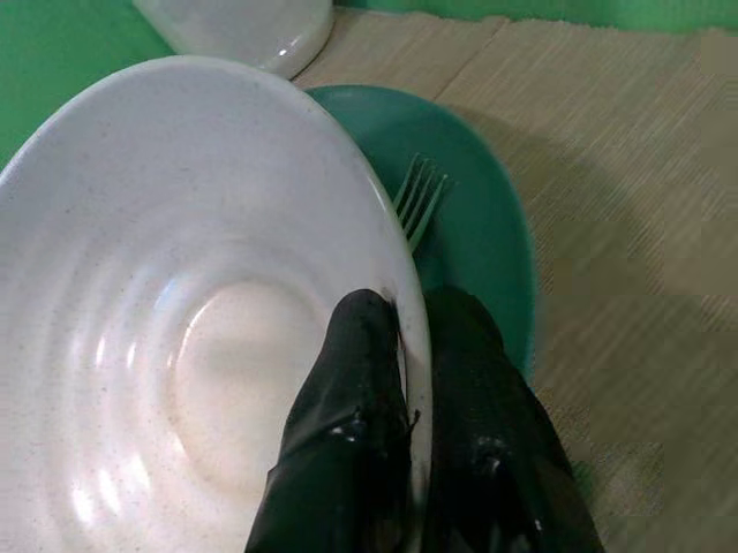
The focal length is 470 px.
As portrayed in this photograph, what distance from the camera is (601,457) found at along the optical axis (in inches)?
4.73

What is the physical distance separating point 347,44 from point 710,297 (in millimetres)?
245

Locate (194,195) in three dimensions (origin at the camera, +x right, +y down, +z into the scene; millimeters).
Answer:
(-52, -23, 139)

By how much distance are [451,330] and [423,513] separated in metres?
0.026

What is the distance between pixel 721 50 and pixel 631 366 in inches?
4.77

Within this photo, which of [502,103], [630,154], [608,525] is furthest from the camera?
[502,103]

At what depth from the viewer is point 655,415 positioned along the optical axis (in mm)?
120

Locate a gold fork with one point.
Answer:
(416, 197)

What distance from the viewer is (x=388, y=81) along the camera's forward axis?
25.7 centimetres

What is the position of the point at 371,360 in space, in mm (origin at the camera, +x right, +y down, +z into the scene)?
(0, 13, 68)

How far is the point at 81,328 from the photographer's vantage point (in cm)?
15.3

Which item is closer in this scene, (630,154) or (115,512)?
(115,512)

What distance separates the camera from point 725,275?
129 mm

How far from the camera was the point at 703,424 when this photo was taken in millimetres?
114

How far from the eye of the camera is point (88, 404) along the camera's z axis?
0.489 ft

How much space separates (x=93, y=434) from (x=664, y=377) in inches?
6.62

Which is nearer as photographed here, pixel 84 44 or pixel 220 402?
pixel 220 402

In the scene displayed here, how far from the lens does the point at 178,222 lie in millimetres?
145
